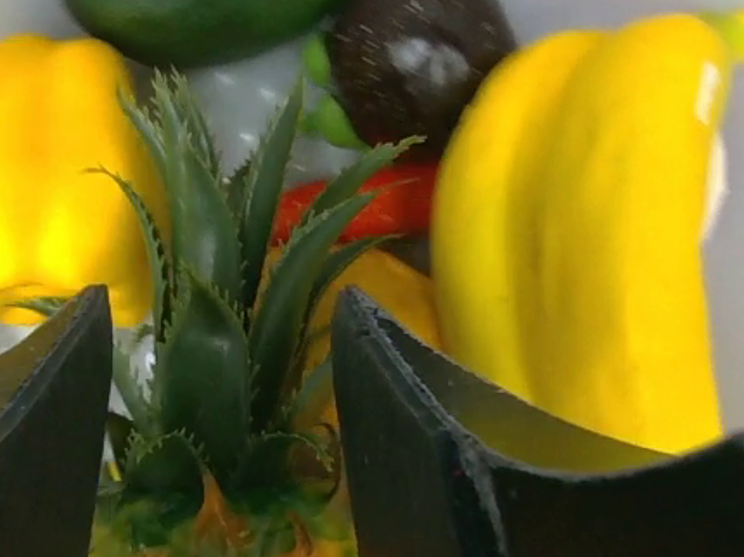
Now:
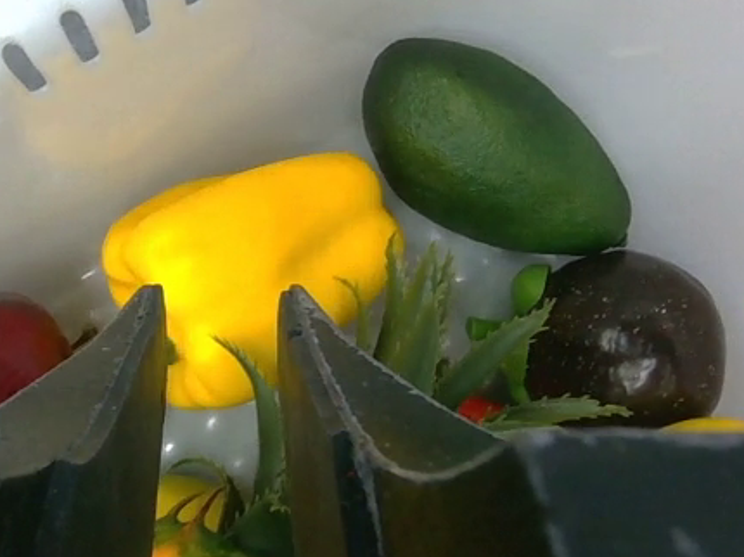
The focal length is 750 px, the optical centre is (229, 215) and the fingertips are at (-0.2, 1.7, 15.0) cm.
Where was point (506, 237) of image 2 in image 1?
[264, 38]
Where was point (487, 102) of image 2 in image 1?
out of view
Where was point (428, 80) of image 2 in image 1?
out of view
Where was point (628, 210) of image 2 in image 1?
out of view
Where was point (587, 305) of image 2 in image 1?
[357, 45]
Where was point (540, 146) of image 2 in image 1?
out of view
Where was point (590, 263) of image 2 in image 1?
[349, 6]
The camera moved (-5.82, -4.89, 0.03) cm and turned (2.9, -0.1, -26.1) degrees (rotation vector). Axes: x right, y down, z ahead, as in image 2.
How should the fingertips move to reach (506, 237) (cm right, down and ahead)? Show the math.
In image 1: (264, 38)
Lens distortion: small
With the camera's turn undone = (264, 38) rotated by (-2.9, 0.1, 26.1) degrees = (330, 110)
Shift in x = 330 - 506 = -176 px
Pixels from centre = 330 - 229 = 101 px
Depth = (focal length * move right - pixels from centre * move ahead) / shift = (750 * (-5.82) - 101 * 0.03) / (-176) = (-4365 - 3.03) / (-176) = -4368.03 / (-176) = 24.8 cm
Right of the camera = (x - centre x) * depth / focal length = (506 - 229) * 24.8 / 750 = 9.2 cm
Down from the camera = (y - centre y) * depth / focal length = (237 - 215) * 24.8 / 750 = 0.7 cm
From the fingertips = (right, down, depth) - fingertips = (9.2, 0.7, 24.8) - (-0.2, 1.7, 15.0) = (9.4, -1.0, 9.8) cm
Would the fingertips close on that exact spot? no
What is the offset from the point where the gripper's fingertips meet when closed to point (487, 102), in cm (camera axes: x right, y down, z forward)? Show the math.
In image 1: out of view, so can't triangulate
Estimated depth ~ 22.1 cm
Right of the camera = (x - centre x) * depth / focal length = (487 - 229) * 22.1 / 750 = 7.6 cm
Down from the camera = (y - centre y) * depth / focal length = (102 - 215) * 22.1 / 750 = -3.3 cm
From the fingertips = (right, down, depth) - fingertips = (7.6, -3.3, 22.1) - (-0.2, 1.7, 15.0) = (7.8, -5.0, 7.1) cm
Would the fingertips close on that exact spot? no
